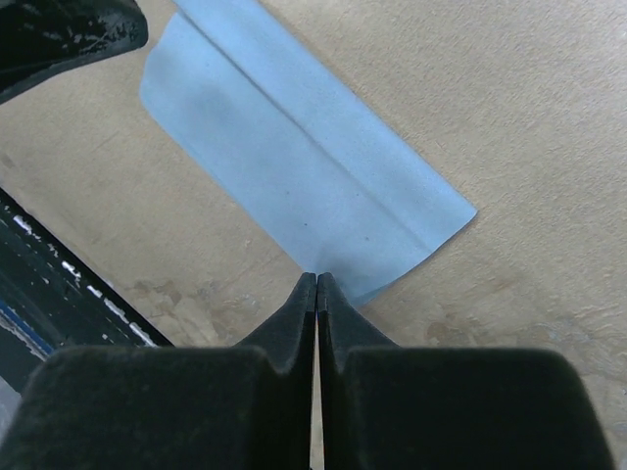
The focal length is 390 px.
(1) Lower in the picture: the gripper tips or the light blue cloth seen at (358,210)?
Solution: the gripper tips
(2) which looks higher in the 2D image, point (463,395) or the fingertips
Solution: the fingertips
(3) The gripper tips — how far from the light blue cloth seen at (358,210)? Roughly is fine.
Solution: 0.03 metres
